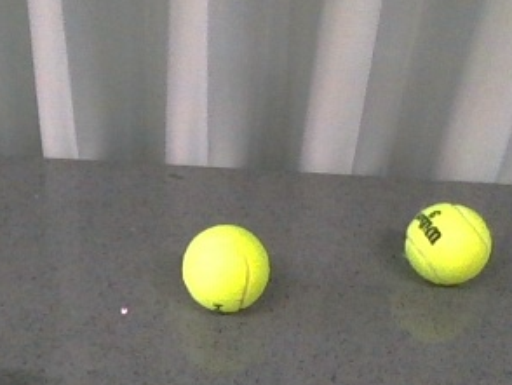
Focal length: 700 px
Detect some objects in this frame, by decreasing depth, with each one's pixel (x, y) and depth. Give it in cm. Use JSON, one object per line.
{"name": "yellow tennis ball", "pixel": [446, 244], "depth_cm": 55.7}
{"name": "yellow tennis ball", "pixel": [225, 267], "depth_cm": 51.7}

